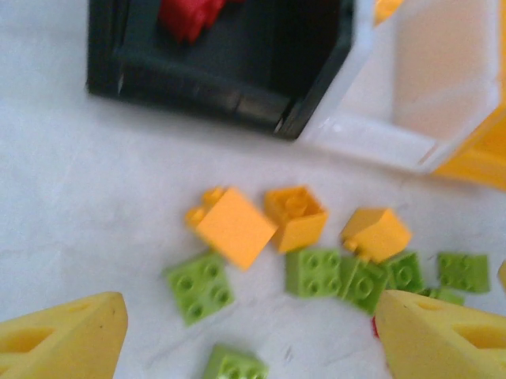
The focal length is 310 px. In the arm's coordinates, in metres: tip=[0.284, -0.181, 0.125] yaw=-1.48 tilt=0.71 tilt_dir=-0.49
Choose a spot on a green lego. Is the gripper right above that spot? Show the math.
Green lego: pixel (229, 363)
Spot straight below the gripper: (181, 271)
Offset right in the picture: about 0.029 m
Offset up in the picture: about -0.054 m
Picture right, in the arm's axes = (cos(yaw), sin(yaw)) = (cos(-1.48), sin(-1.48)) = (0.091, -0.996)
Picture up, in the arm's axes = (-sin(yaw), cos(yaw)) = (0.996, 0.091)
Move = offset right * picture right + offset up * picture up = 0.029 * (0.091, -0.996) + (-0.054) * (0.996, 0.091) = (-0.051, -0.034) m
Target = tip + move = (0.284, -0.181) + (-0.051, -0.034) = (0.233, -0.215) m
Length of the move = sqrt((-0.051)^2 + (-0.034)^2) = 0.061 m
Lined up (within 0.02 m)? 0.061 >= 0.02, so no
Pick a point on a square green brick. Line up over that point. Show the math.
Square green brick: pixel (198, 282)
Spot straight below the gripper: (181, 271)
Offset right in the picture: about 0.009 m
Offset up in the picture: about -0.006 m
Picture right, in the arm's axes = (cos(yaw), sin(yaw)) = (cos(-1.48), sin(-1.48)) = (0.091, -0.996)
Picture up, in the arm's axes = (-sin(yaw), cos(yaw)) = (0.996, 0.091)
Move = offset right * picture right + offset up * picture up = 0.009 * (0.091, -0.996) + (-0.006) * (0.996, 0.091) = (-0.005, -0.010) m
Target = tip + move = (0.284, -0.181) + (-0.005, -0.010) = (0.279, -0.191) m
Length of the move = sqrt((-0.005)^2 + (-0.010)^2) = 0.011 m
Lined up to begin with (within 0.02 m)? 0.011 < 0.02, so yes
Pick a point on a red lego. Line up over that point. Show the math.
Red lego: pixel (185, 17)
Spot straight below the gripper: (181, 271)
Offset right in the picture: about -0.004 m
Offset up in the picture: about 0.144 m
Picture right, in the arm's axes = (cos(yaw), sin(yaw)) = (cos(-1.48), sin(-1.48)) = (0.091, -0.996)
Picture up, in the arm's axes = (-sin(yaw), cos(yaw)) = (0.996, 0.091)
Move = offset right * picture right + offset up * picture up = -0.004 * (0.091, -0.996) + 0.144 * (0.996, 0.091) = (0.143, 0.017) m
Target = tip + move = (0.284, -0.181) + (0.143, 0.017) = (0.427, -0.164) m
Length of the move = sqrt(0.143^2 + 0.017^2) = 0.144 m
Lined up to begin with (within 0.02 m)? 0.144 >= 0.02, so no
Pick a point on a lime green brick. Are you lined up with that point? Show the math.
Lime green brick: pixel (403, 268)
Spot straight below the gripper: (181, 271)
Offset right in the picture: about 0.166 m
Offset up in the picture: about -0.008 m
Picture right, in the arm's axes = (cos(yaw), sin(yaw)) = (cos(-1.48), sin(-1.48)) = (0.091, -0.996)
Picture up, in the arm's axes = (-sin(yaw), cos(yaw)) = (0.996, 0.091)
Move = offset right * picture right + offset up * picture up = 0.166 * (0.091, -0.996) + (-0.008) * (0.996, 0.091) = (0.007, -0.166) m
Target = tip + move = (0.284, -0.181) + (0.007, -0.166) = (0.291, -0.347) m
Length of the move = sqrt(0.007^2 + (-0.166)^2) = 0.166 m
Lined up (within 0.02 m)? 0.166 >= 0.02, so no
